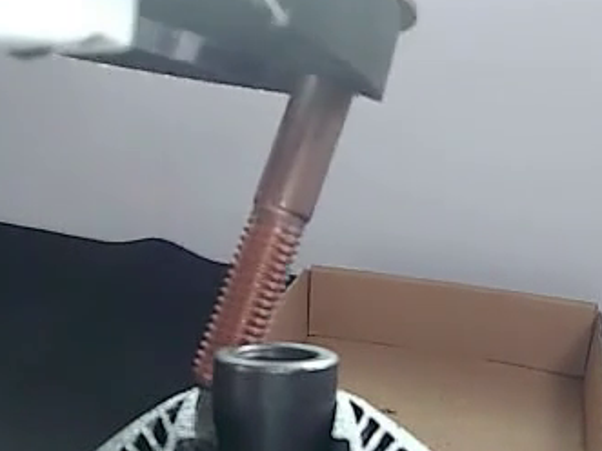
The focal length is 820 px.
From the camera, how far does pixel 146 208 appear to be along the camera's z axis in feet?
1.817

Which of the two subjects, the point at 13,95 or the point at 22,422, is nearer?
the point at 22,422

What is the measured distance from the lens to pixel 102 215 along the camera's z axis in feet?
1.861

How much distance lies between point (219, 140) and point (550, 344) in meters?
0.232

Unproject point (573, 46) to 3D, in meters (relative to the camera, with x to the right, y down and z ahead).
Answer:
(0.138, -0.090, 0.429)

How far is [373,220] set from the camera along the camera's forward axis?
1.638 feet

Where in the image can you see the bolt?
(273,248)

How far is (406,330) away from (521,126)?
0.413 ft

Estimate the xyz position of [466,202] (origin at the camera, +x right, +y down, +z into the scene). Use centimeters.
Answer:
(9.5, -1.3, 47.6)

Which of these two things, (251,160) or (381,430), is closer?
(381,430)

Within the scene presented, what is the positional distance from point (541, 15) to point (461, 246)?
0.134 m

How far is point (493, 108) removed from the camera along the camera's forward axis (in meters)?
0.453

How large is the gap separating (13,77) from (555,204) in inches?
13.83

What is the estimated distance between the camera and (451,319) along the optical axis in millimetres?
438

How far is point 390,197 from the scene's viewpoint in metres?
0.491

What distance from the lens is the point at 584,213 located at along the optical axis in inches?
17.93

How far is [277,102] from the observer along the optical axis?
1.626 ft
